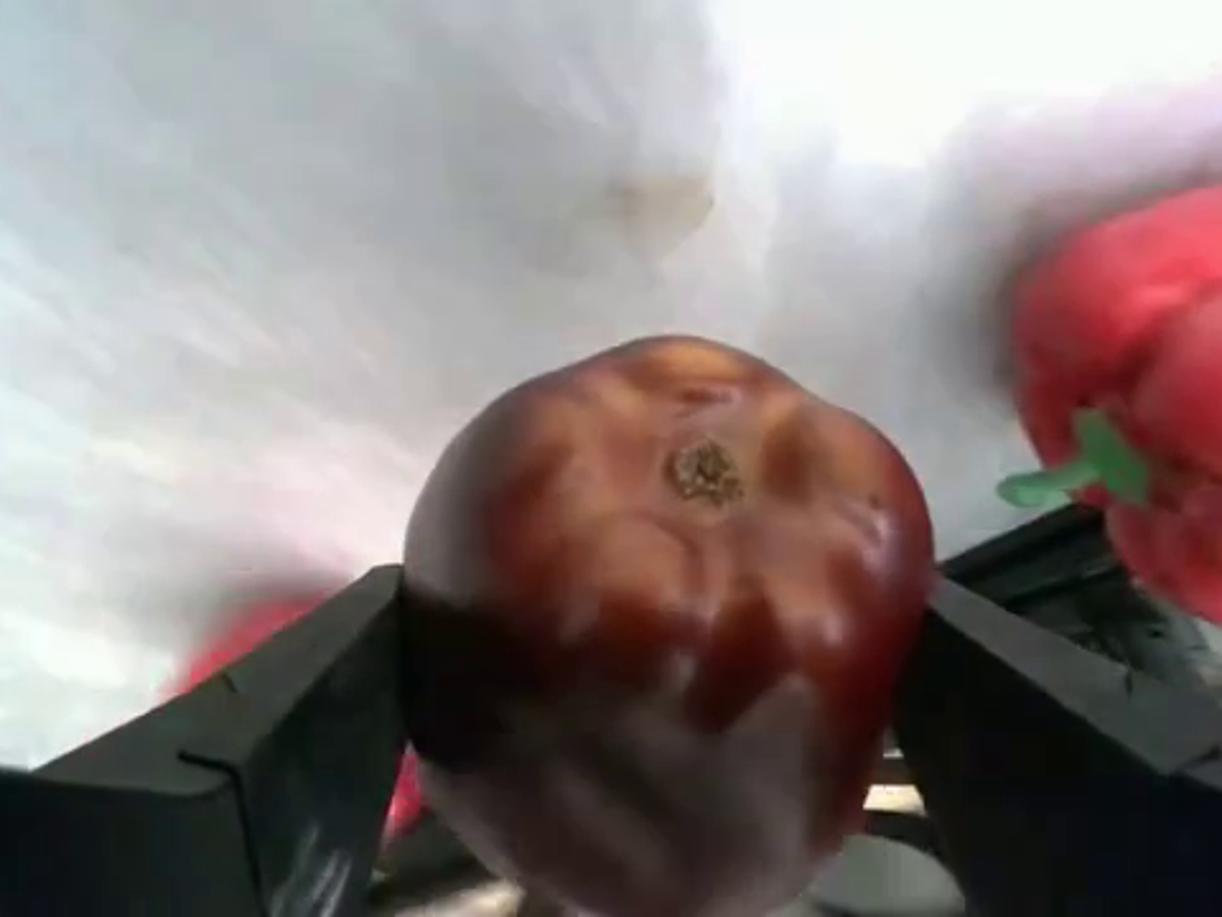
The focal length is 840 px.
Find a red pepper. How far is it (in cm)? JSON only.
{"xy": [1205, 383], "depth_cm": 12.3}
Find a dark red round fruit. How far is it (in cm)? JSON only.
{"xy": [665, 612], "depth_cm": 7.5}
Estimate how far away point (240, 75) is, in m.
0.13
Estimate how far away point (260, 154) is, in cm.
13.5
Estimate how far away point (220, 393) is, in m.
0.17
